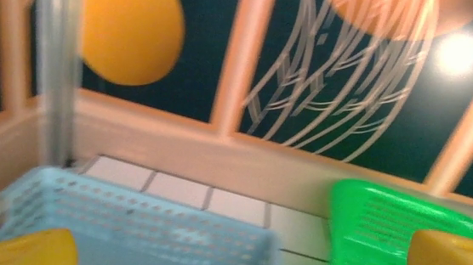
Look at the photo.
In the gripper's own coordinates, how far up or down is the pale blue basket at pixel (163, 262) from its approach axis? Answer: 25.8 centimeters down
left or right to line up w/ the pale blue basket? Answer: left
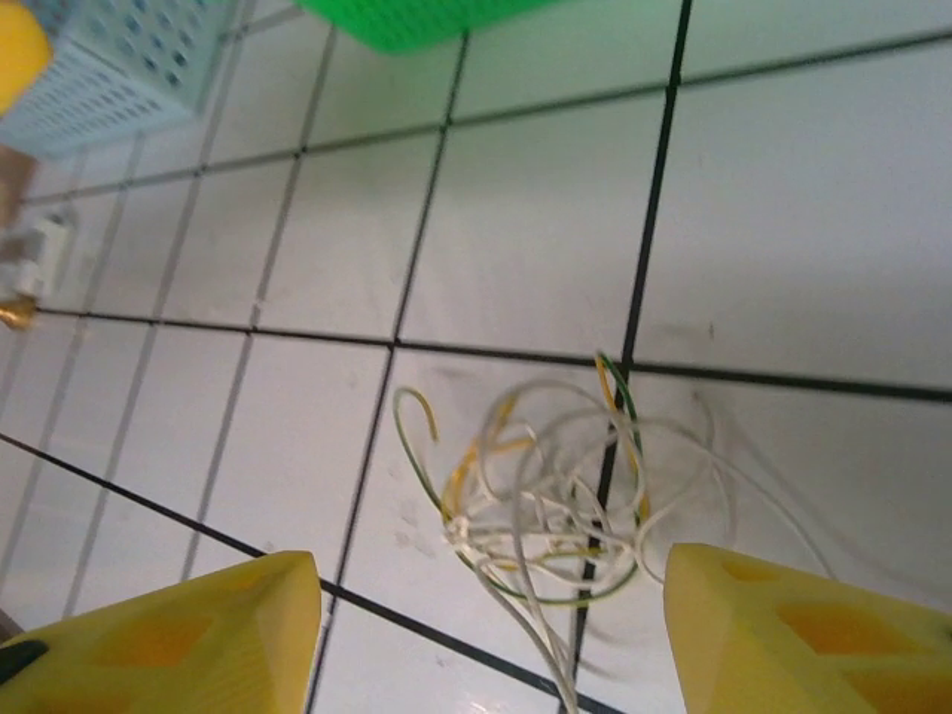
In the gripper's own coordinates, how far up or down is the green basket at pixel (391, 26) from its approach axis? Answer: 9.0 centimeters up
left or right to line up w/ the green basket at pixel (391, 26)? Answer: left
